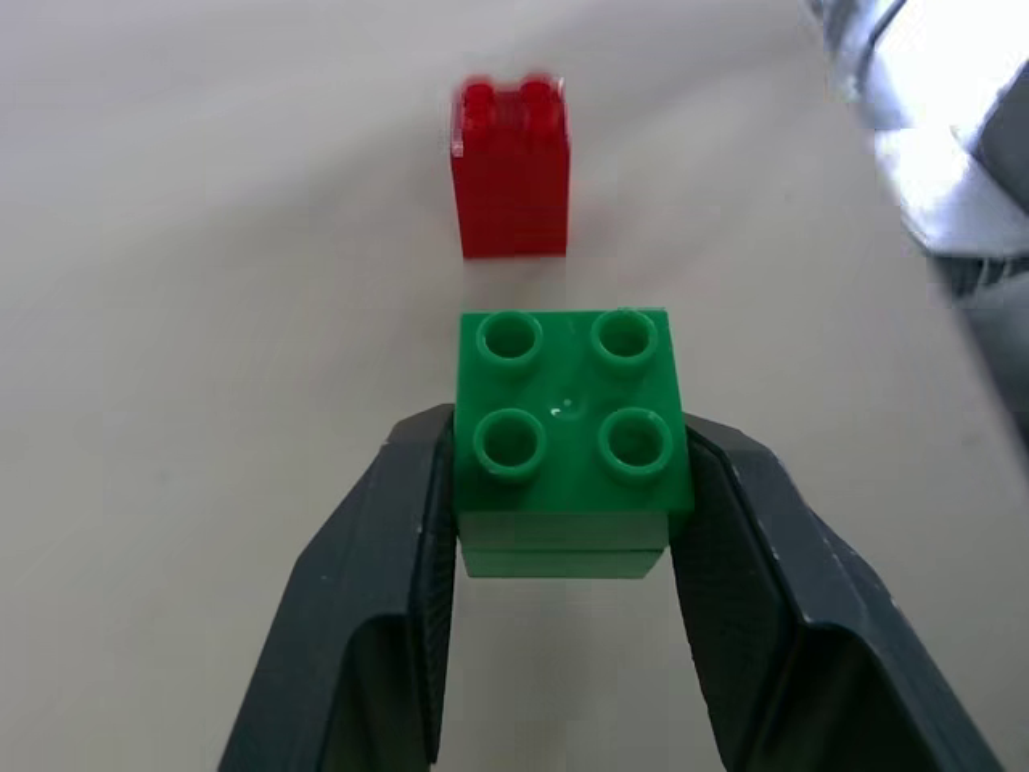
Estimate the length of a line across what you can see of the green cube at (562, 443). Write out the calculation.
True size ≈ 3.1 cm
Edges: (455, 443), (685, 443)
Apparent size = 685 - 455 = 230 px
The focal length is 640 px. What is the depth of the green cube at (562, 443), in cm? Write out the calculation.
Depth = focal length × true size / apparent size = 640 × 3.1 / 230 = 8.6 cm
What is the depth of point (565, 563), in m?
0.10
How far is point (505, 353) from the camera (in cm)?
9.9
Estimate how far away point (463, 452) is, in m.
0.09
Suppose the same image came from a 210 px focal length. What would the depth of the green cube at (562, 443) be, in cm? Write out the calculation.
Depth = focal length × true size / apparent size = 210 × 3.1 / 230 = 2.8 cm
